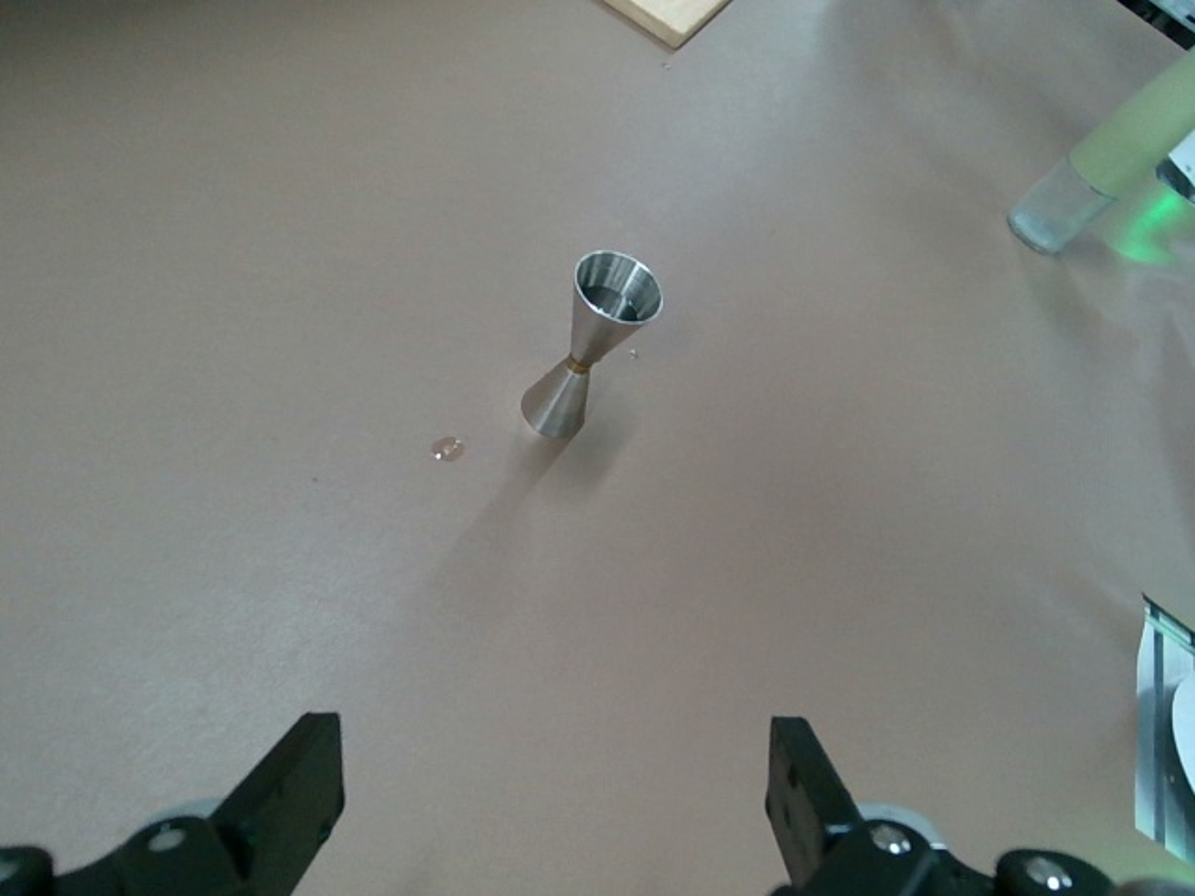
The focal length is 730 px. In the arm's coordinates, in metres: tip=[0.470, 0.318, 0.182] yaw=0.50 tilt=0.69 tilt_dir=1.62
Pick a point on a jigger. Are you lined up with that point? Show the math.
Jigger: at (617, 290)
Where the gripper would land, going straight down: (440, 798)
Offset right in the picture ≈ 0.057 m
Offset up in the picture ≈ 0.238 m
Picture right, in the arm's axes = (cos(yaw), sin(yaw)) = (cos(0.50), sin(0.50)) = (0.878, 0.479)
Picture up, in the arm's axes = (-sin(yaw), cos(yaw)) = (-0.479, 0.878)
Move = offset right × picture right + offset up × picture up = 0.057 × (0.878, 0.479) + 0.238 × (-0.479, 0.878) = (-0.064, 0.236) m
New position = tip + move = (0.470, 0.318) + (-0.064, 0.236) = (0.406, 0.554) m
Length of the move = √((-0.064)² + 0.236²) = 0.245 m
Lined up (within 0.02 m)? 0.245 ≥ 0.02, so no
